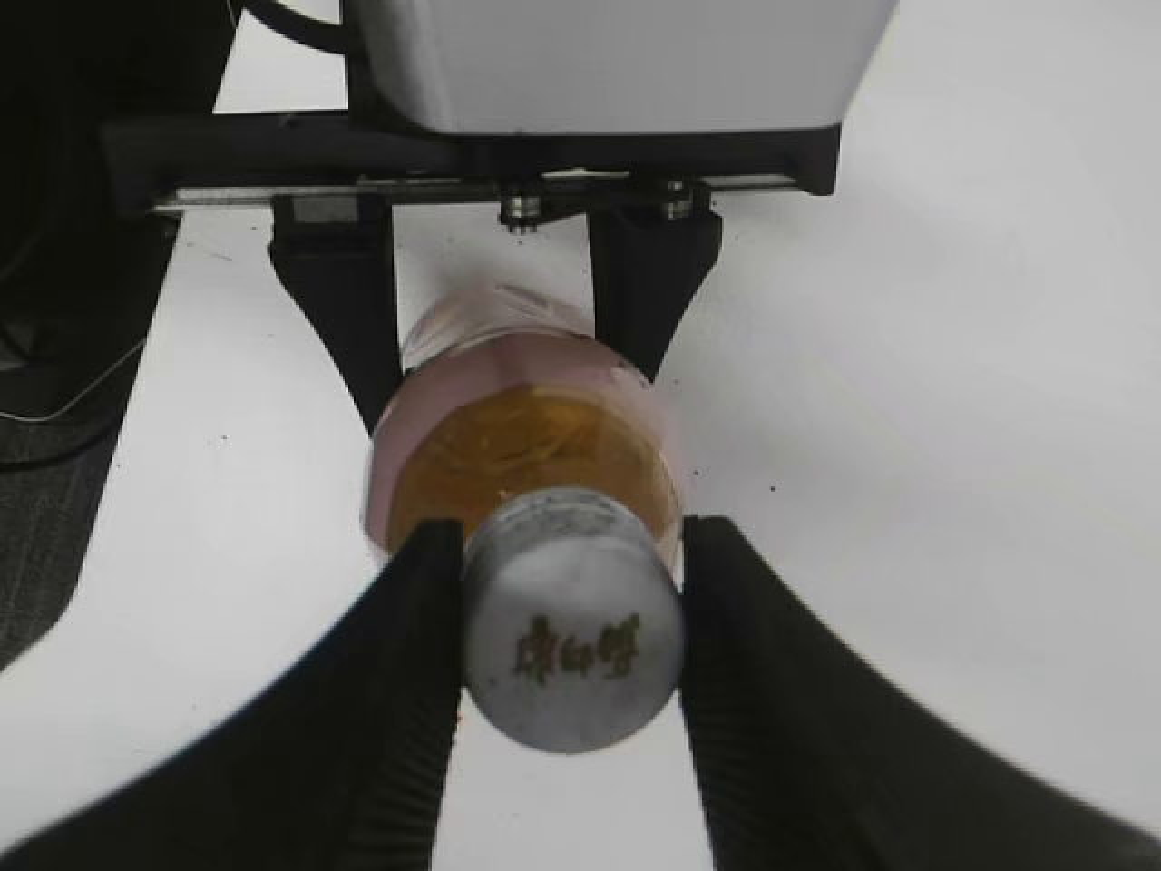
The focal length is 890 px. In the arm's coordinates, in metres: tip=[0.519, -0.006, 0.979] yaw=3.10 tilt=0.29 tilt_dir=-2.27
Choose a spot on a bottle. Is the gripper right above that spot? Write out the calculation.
Bottle: at (525, 445)
Where the gripper would land: (576, 588)
Gap right in the picture ≈ -0.004 m
Gap up in the picture ≈ 0.014 m
Picture right, in the arm's axes = (cos(yaw), sin(yaw)) = (cos(3.10), sin(3.10)) = (-0.999, 0.042)
Picture up, in the arm's axes = (-sin(yaw), cos(yaw)) = (-0.042, -0.999)
Move = gap right * picture right + gap up * picture up = -0.004 * (-0.999, 0.042) + 0.014 * (-0.042, -0.999) = (0.003, -0.014) m
New position = tip + move = (0.519, -0.006) + (0.003, -0.014) = (0.522, -0.020) m
Length of the move = sqrt(0.003^2 + (-0.014)^2) = 0.014 m
Lined up (within 0.02 m)? 0.014 < 0.02, so yes
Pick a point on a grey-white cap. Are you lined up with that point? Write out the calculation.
Grey-white cap: at (574, 639)
Where the gripper would land: (576, 588)
Gap right in the picture ≈ -0.004 m
Gap up in the picture ≈ 0.000 m
Picture right, in the arm's axes = (cos(yaw), sin(yaw)) = (cos(3.10), sin(3.10)) = (-0.999, 0.042)
Picture up, in the arm's axes = (-sin(yaw), cos(yaw)) = (-0.042, -0.999)
Move = gap right * picture right + gap up * picture up = -0.004 * (-0.999, 0.042) + 0.000 * (-0.042, -0.999) = (0.004, 0.000) m
New position = tip + move = (0.519, -0.006) + (0.004, 0.000) = (0.523, -0.006) m
Length of the move = sqrt(0.004^2 + 0.000^2) = 0.004 m
Lined up (within 0.02 m)? 0.004 < 0.02, so yes
